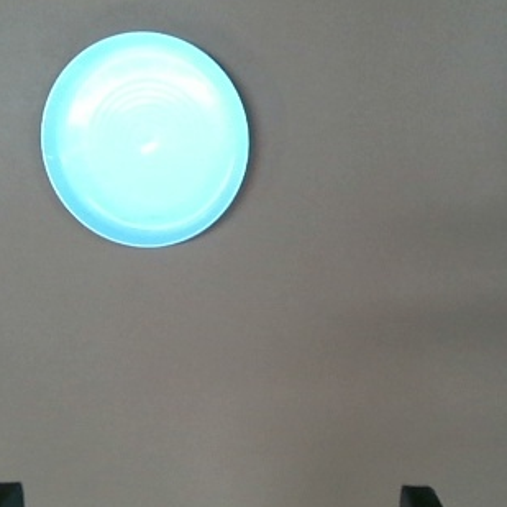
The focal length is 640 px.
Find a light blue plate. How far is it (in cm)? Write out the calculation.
Location: (145, 135)
Edges: (145, 31), (145, 246)
Apparent size = 246 - 31 = 215 px
Actual size: about 18.6 cm
Distance = focal length * actual size / apparent size = 640 * 18.6 / 215 = 55.4 cm
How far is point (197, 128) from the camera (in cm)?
56.5
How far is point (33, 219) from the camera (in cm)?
59.9
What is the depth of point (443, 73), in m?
0.545
